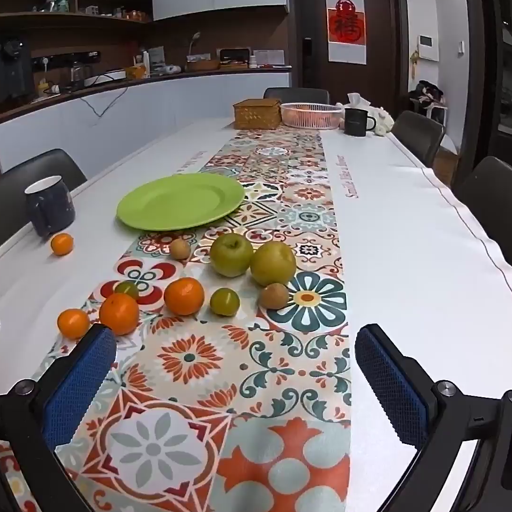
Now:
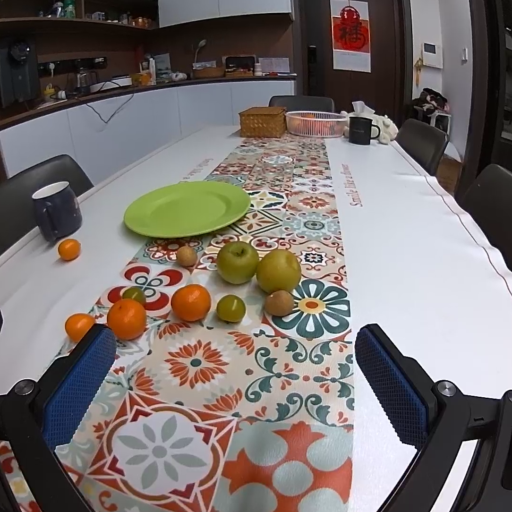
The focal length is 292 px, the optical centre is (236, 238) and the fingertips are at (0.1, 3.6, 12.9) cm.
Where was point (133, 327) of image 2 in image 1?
[125, 322]
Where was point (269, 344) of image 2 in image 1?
[264, 338]
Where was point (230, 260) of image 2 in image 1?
[223, 253]
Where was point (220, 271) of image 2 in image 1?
[214, 264]
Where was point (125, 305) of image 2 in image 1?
[118, 299]
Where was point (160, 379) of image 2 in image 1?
[153, 375]
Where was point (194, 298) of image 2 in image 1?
[187, 292]
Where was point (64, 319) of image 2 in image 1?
[56, 315]
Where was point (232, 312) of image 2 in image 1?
[226, 306]
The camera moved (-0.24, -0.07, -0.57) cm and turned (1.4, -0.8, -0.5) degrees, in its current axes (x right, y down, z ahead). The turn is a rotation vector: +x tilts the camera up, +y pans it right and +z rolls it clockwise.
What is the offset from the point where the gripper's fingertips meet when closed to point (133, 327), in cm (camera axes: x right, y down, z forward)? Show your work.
In image 1: (125, 322)
Lens distortion: too large to triangulate
Depth by eye ≈ 25.7 cm
Right of the camera ≈ -9.8 cm
Down from the camera ≈ 8.4 cm
Offset = (right, down, depth) − fingertips = (-9.8, 8.4, 25.7) − (0.1, 3.6, 12.9) = (-9.9, 4.8, 12.8) cm
If I closed now, would that point be between the fingertips? no
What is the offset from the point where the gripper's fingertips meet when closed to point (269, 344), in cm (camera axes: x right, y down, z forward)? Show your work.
In image 1: (264, 338)
Lens distortion: small
With the camera's turn undone = (264, 338) rotated by (-1.4, 0.8, 0.5) degrees = (267, 346)
Parallax in x = 267 − 269 = -2 px, too small to triangulate
Depth by eye ≈ 26.1 cm
Right of the camera ≈ 3.2 cm
Down from the camera ≈ 9.9 cm
Offset = (right, down, depth) − fingertips = (3.2, 9.9, 26.1) − (0.1, 3.6, 12.9) = (3.1, 6.3, 13.2) cm
If I closed now, would that point be between the fingertips? no
